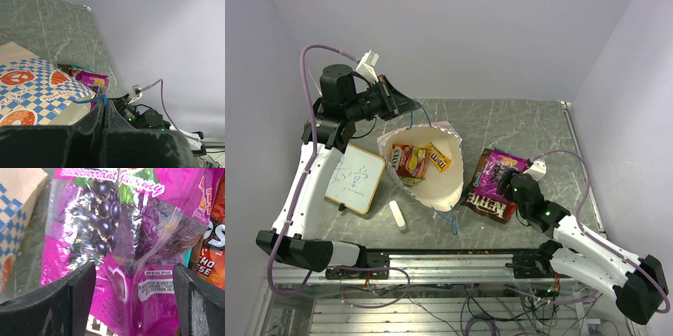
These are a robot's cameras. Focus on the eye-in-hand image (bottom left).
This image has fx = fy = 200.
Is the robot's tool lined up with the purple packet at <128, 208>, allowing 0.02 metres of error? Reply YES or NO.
NO

